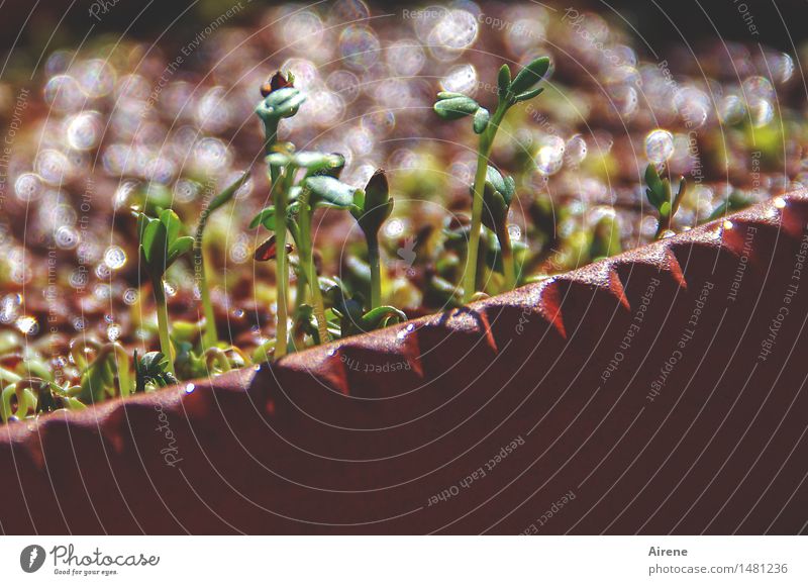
The true length of the green seedling seen at (487, 141), not its pixel size, is 28 millimetres.
By my estimate, the green seedling seen at (487, 141) is 171 millimetres from the camera.
The estimated depth of the green leaf seen at (373, 204) from the camera is 171 millimetres.
